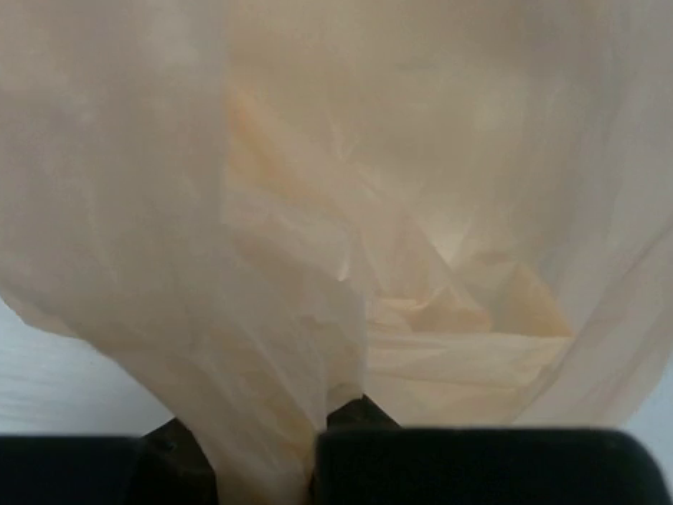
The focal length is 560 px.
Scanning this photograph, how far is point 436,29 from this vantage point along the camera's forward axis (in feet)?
0.984

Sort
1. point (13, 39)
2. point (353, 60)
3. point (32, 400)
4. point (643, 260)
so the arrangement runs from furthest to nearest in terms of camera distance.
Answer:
point (643, 260) → point (353, 60) → point (13, 39) → point (32, 400)

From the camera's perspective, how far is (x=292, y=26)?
27.8 centimetres

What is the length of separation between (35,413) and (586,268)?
0.294m

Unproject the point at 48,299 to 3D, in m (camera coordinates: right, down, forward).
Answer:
(-0.121, 0.020, 0.229)

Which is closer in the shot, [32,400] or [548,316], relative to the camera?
[32,400]

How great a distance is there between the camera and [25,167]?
0.241 m

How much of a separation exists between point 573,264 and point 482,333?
7.9 cm

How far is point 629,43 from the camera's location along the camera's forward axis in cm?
35.6

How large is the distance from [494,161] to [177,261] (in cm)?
18.4

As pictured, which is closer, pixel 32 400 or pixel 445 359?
pixel 32 400

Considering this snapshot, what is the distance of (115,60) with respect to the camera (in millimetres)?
256

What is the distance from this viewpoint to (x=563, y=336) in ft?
1.021

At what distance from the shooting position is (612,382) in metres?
0.321

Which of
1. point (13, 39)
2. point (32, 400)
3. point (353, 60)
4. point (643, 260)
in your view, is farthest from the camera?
point (643, 260)

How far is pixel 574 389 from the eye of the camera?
12.20 inches

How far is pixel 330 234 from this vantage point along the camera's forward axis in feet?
0.901

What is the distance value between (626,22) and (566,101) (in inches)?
2.87

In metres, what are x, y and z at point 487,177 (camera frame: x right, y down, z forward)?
(0.084, -0.042, 0.316)

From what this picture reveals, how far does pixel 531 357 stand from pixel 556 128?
0.438 feet

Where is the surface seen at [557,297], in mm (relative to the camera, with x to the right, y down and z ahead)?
(128, 26, 326)

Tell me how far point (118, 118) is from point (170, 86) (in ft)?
0.091
